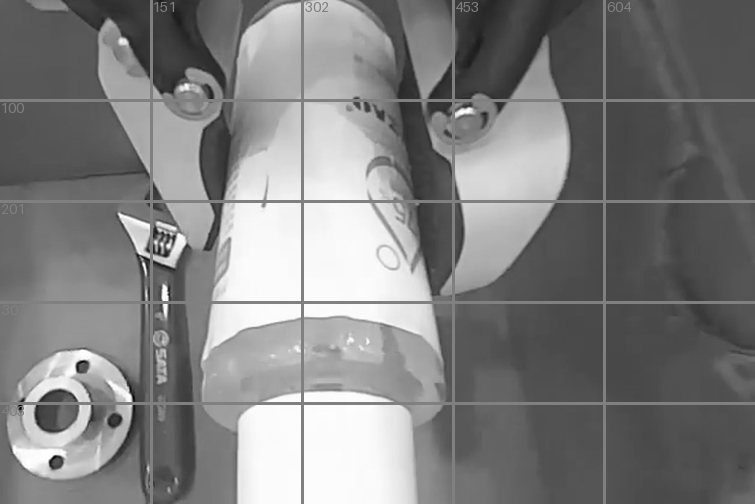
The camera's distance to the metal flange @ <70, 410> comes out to 259 millimeters.
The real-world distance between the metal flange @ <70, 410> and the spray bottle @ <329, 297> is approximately 219 millimeters.
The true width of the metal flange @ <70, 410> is 57 millimeters.
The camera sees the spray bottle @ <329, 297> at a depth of 87 millimeters.
